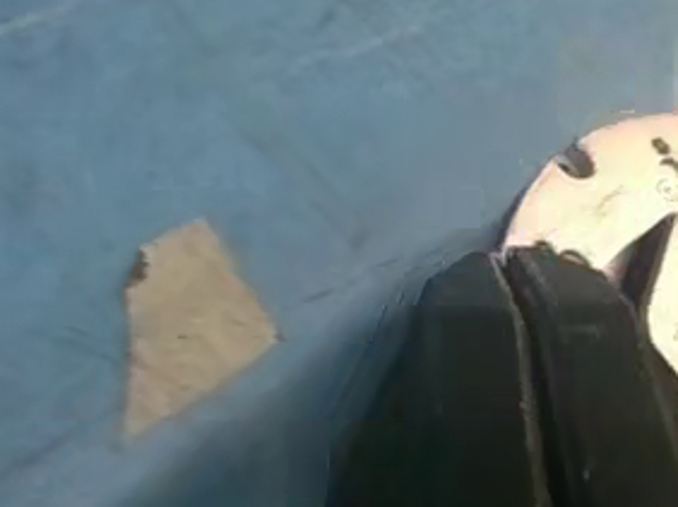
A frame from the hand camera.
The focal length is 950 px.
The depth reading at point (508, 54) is nineteen centimetres.
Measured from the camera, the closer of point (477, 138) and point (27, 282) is point (27, 282).
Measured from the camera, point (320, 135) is sixteen centimetres away.
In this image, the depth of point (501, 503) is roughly six centimetres.
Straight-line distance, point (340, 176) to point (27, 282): five centimetres.
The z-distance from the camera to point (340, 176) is sixteen centimetres.
